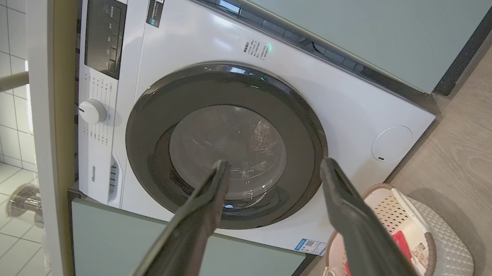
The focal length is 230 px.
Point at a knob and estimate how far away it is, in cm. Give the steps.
Position in the image: (92, 111)
Endpoints: (88, 99), (96, 122)
Span in pixels = √((96 - 88)² + (122 - 99)²) = 24 px
Physical span ≈ 5.2 cm
Depth = focal length · physical span / span in pixels = 230 · 5.2 / 24 = 49.8 cm
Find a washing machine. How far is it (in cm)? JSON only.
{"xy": [203, 92], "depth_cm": 46.8}
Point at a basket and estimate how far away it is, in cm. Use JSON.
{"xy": [442, 261], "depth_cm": 34.4}
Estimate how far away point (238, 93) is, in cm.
47.3
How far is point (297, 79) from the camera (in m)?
0.499
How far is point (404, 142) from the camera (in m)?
0.604
